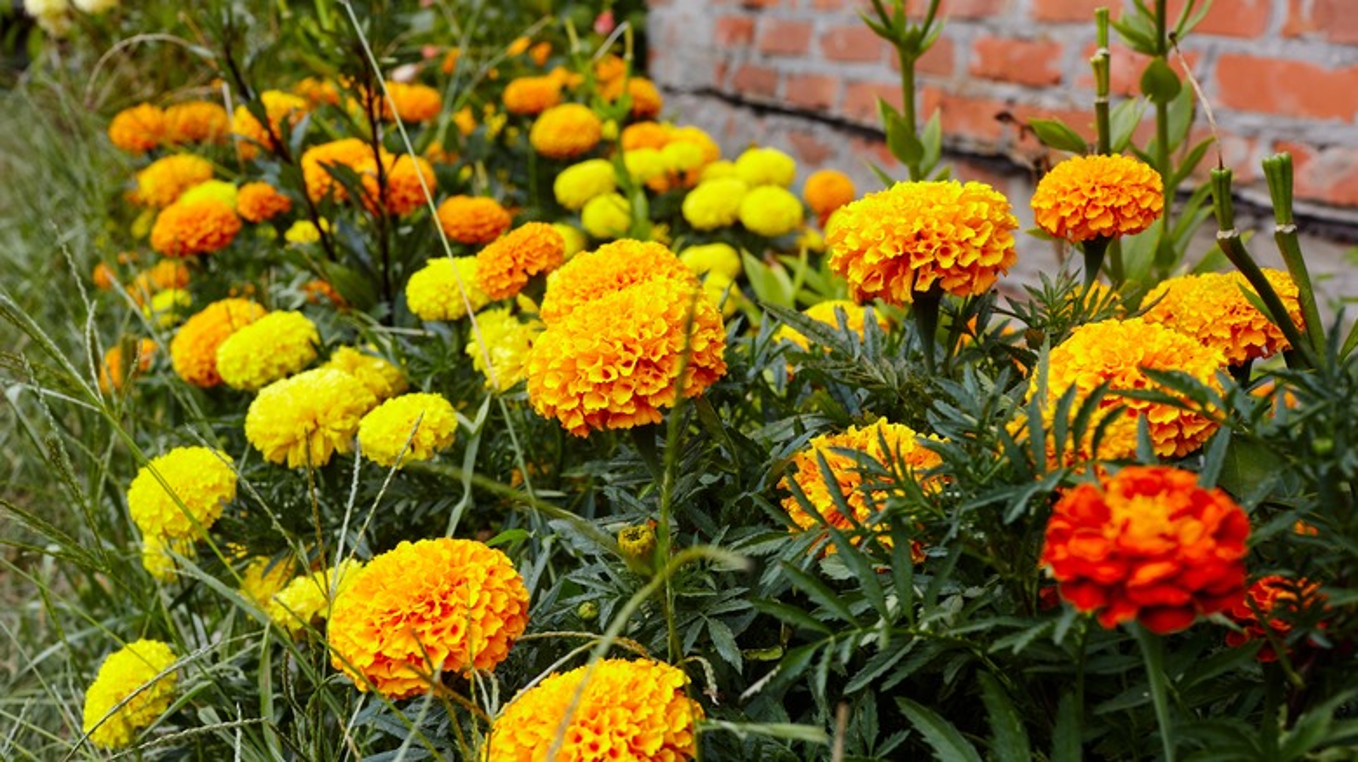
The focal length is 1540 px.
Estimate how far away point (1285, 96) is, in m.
1.845
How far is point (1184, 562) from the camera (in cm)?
79.7
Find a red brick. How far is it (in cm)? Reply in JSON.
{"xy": [1017, 61], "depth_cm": 219.7}
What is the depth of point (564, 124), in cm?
219.4
